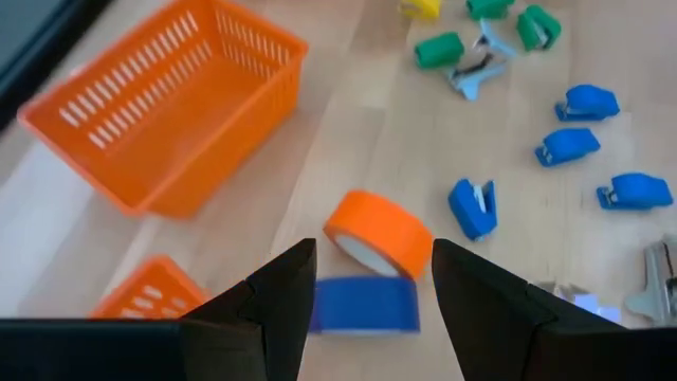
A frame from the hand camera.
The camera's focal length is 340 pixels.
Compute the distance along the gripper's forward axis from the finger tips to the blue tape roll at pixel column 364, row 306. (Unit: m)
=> about 0.03 metres
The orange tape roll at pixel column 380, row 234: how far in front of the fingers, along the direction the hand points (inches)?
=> about 2 inches
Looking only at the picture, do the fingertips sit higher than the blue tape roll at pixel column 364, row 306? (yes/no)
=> yes
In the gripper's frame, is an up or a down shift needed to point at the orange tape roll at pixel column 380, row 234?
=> down
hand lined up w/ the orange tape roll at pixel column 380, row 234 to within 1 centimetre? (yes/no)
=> no
